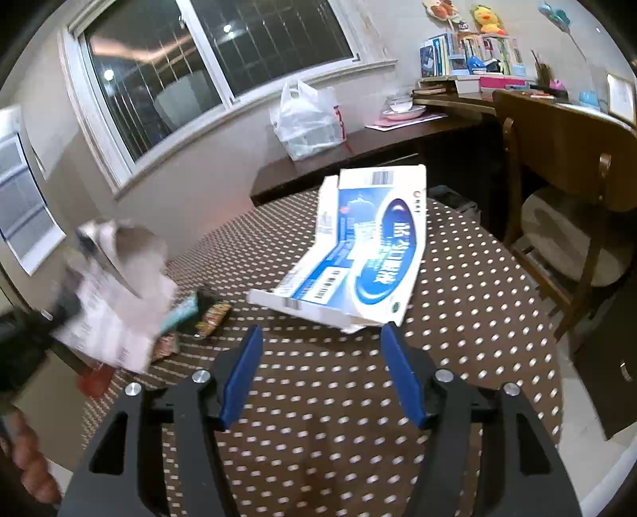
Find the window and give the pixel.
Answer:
(207,59)

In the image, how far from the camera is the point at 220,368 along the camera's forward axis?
0.261ft

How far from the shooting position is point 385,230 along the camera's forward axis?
0.215m

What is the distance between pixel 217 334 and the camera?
215 millimetres

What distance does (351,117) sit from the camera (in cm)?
97.9

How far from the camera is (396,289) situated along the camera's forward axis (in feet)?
0.561

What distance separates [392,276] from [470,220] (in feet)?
0.340

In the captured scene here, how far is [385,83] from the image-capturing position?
2.902ft

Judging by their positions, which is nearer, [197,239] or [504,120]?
[504,120]

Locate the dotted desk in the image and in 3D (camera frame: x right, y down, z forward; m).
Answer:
(457, 318), at (0.089, 0.034, 0.140)

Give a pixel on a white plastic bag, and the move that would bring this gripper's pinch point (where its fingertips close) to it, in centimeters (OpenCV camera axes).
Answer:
(304, 123), offset (-6.2, -56.3, 66.4)

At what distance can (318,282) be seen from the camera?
20.8 centimetres

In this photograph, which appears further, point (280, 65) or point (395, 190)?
point (280, 65)

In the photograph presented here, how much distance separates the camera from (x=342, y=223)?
24.6 centimetres

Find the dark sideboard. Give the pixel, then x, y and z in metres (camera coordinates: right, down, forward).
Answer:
[358,153], at (0.118, -0.356, 0.708)

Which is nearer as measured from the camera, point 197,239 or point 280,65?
point 280,65

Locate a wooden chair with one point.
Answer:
[565, 175]

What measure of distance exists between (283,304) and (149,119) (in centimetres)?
147.4

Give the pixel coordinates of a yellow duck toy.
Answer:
(487, 17)

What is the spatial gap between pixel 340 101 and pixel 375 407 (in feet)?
3.809

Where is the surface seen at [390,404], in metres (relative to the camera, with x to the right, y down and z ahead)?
(0.039, 0.078, 0.118)

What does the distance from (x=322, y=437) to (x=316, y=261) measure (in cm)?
15.7

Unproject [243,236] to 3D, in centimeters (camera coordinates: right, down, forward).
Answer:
(-11.8, -4.5, 35.8)
